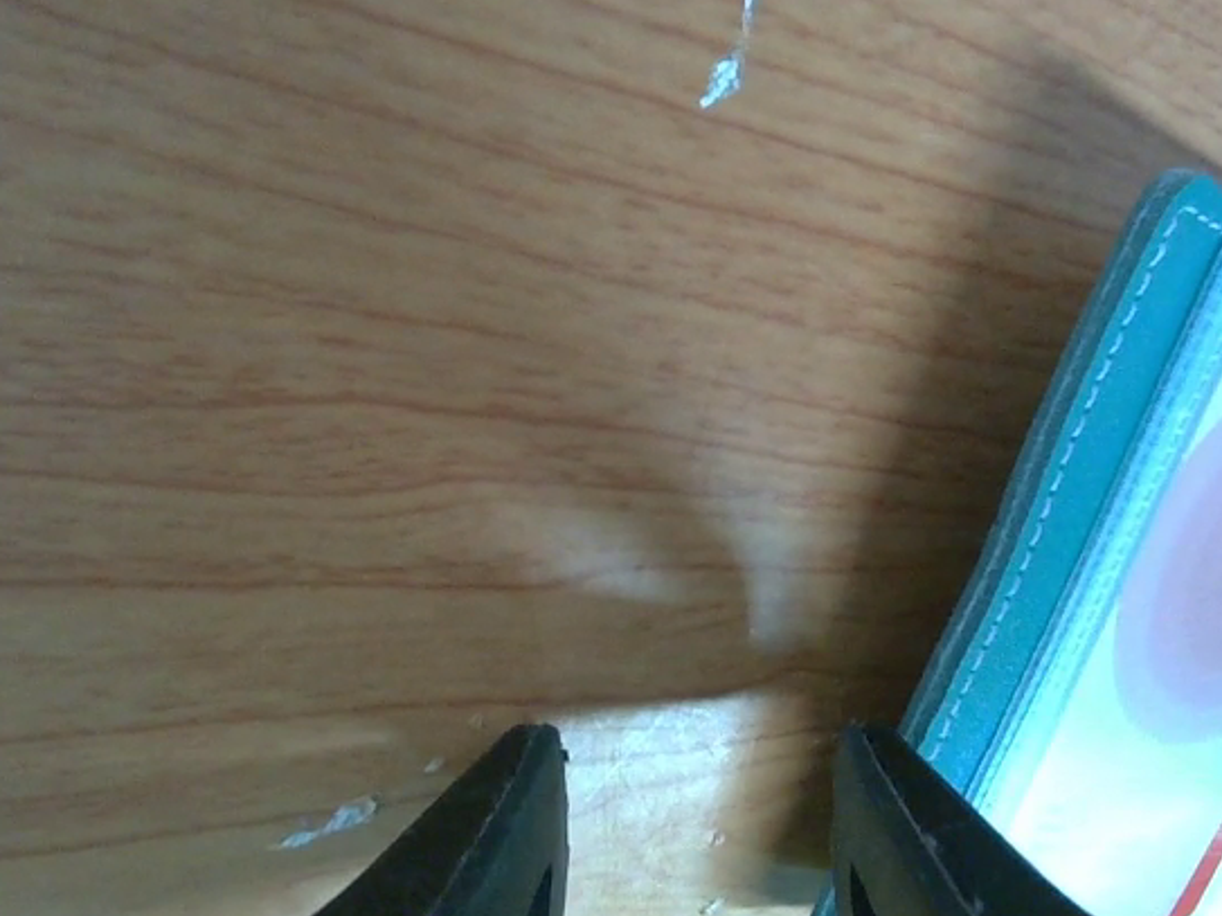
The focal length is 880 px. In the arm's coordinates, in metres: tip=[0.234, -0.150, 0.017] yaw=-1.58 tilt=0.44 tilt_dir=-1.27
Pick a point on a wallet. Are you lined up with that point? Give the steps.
Wallet: pixel (1164, 692)
Where the gripper would land: (667, 738)
Error right in the image ≈ 0.058 m
Error up in the image ≈ 0.002 m
Image right, in the arm's axes = (cos(yaw), sin(yaw)) = (cos(-1.58), sin(-1.58)) = (-0.009, -1.000)
Image up, in the arm's axes = (-sin(yaw), cos(yaw)) = (1.000, -0.009)
Move = error right × image right + error up × image up = 0.058 × (-0.009, -1.000) + 0.002 × (1.000, -0.009) = (0.001, -0.058) m
Target = tip + move = (0.234, -0.150) + (0.001, -0.058) = (0.235, -0.208) m
Length of the move = √(0.001² + (-0.058)²) = 0.058 m
Lined up (within 0.02 m)? 0.058 ≥ 0.02, so no
